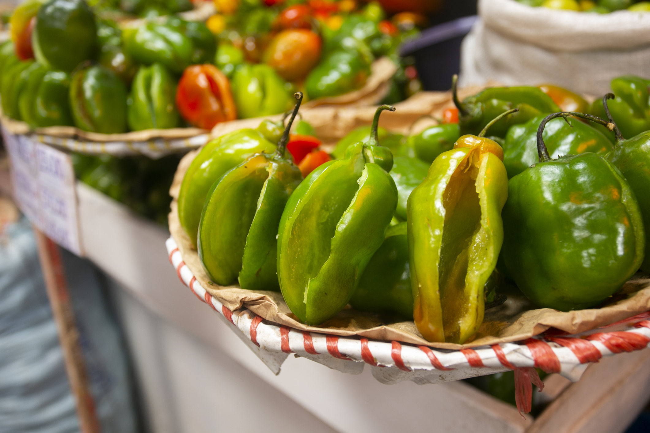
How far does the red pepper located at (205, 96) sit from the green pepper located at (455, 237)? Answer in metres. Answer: ~0.287 m
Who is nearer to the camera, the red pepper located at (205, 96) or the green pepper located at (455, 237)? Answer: The green pepper is closer to the camera.
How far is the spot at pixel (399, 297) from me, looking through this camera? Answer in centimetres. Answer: Roughly 30.2 cm from the viewpoint.
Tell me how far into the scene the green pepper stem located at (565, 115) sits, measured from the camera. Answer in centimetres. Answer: 28.9 cm from the camera.
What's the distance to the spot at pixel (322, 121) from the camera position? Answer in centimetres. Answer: Roughly 50.2 cm.
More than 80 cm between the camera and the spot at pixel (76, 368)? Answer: No
